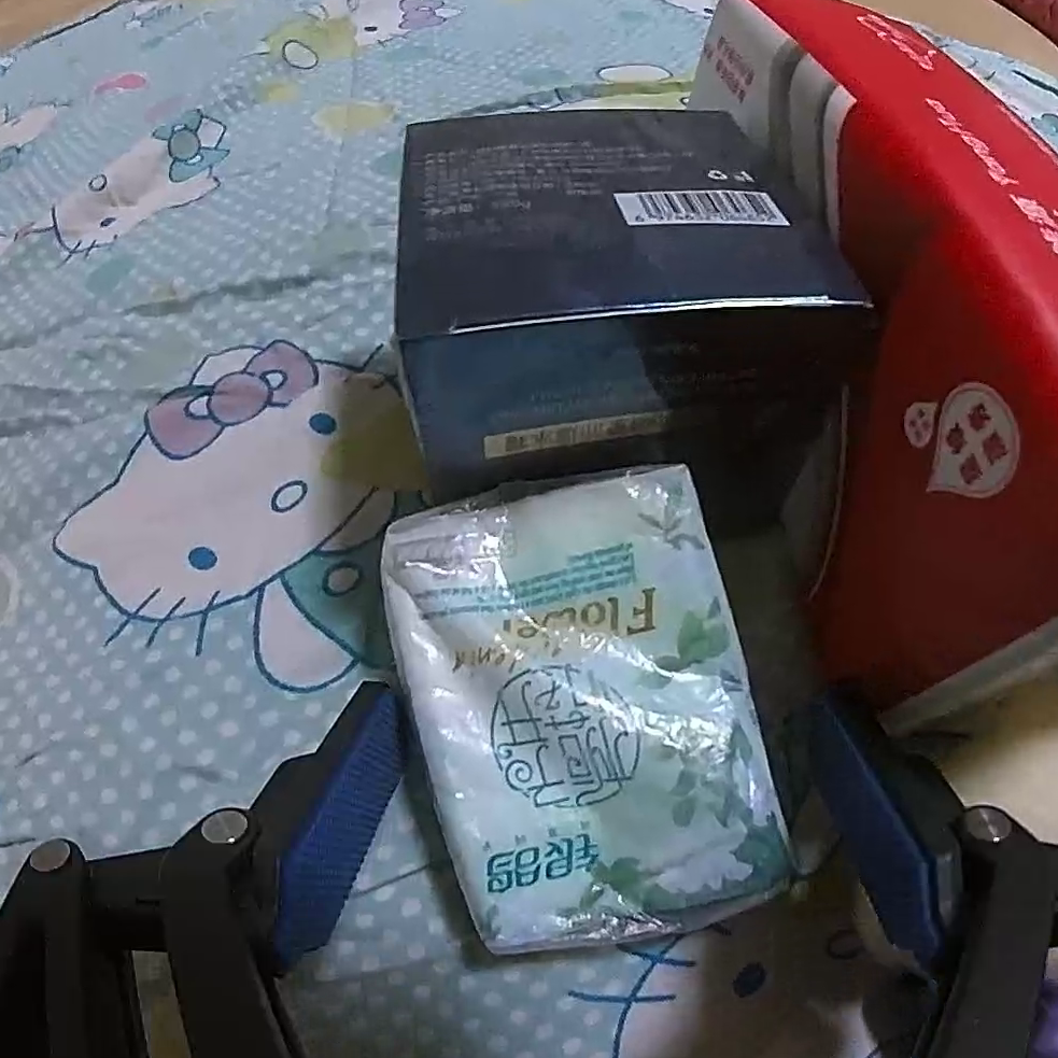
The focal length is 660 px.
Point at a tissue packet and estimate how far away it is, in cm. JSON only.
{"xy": [561, 631], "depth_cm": 10.2}
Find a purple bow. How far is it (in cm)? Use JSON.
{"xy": [189, 418], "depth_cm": 14.0}
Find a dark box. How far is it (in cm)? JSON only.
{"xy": [615, 291], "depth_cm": 9.2}
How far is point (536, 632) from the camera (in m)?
0.102
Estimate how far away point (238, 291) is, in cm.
16.0
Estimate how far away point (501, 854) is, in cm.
9.5
